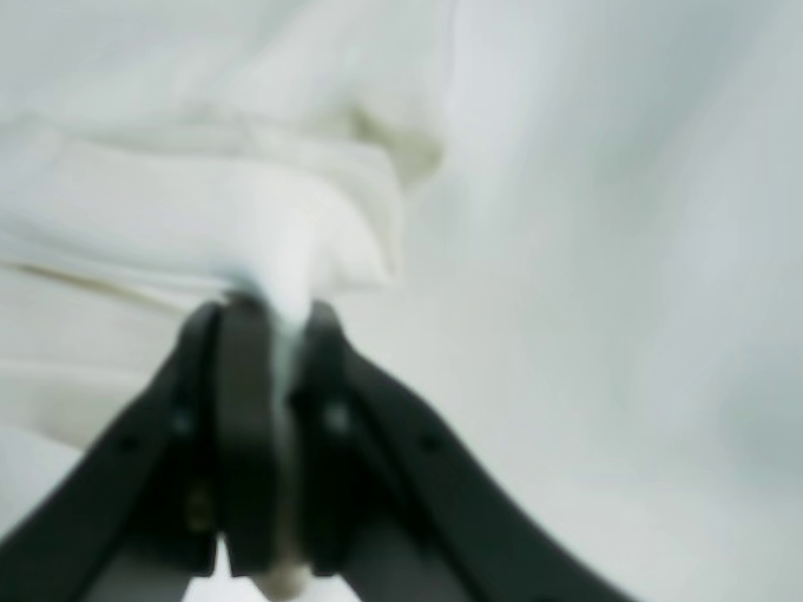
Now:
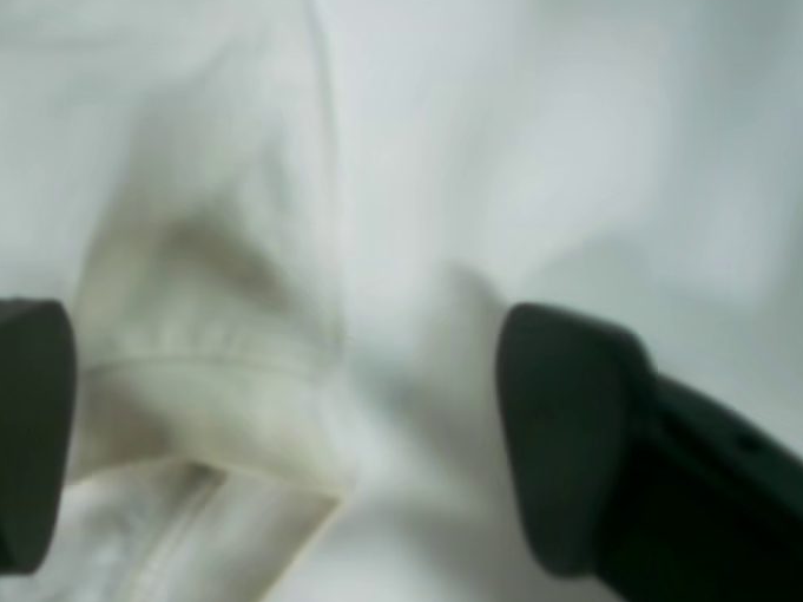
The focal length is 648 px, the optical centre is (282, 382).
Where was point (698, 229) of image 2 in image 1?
[520, 37]
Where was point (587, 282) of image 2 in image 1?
[460, 62]
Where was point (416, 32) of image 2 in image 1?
out of view
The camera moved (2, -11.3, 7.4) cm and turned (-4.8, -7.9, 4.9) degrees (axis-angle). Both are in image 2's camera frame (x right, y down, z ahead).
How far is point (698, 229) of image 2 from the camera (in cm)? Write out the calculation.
In image 1: (520, 37)
Lens distortion: small
Corrected for the turn = (520, 37) rotated by (4.8, 7.9, -4.9) degrees = (606, -87)
Shift in y = -87 - 229 = -316 px
Pixels from centre = -87 - 382 = -469 px
Depth = (focal length × move down - pixels from centre × move ahead) / shift = (648 × (-11.3) - (-469) × 7.4) / (-316) = (-7322.4 - (-3470.6)) / (-316) = -3851.8 / (-316) = 12.2 cm
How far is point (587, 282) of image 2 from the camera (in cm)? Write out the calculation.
In image 1: (460, 62)
Lens distortion: small
Corrected for the turn = (460, 62) rotated by (4.8, 7.9, -4.9) degrees = (538, -46)
Shift in y = -46 - 282 = -328 px
Pixels from centre = -46 - 382 = -428 px
Depth = (focal length × move down - pixels from centre × move ahead) / shift = (648 × (-11.3) - (-428) × 7.4) / (-328) = (-7322.4 - (-3167.2)) / (-328) = -4155.2 / (-328) = 12.7 cm
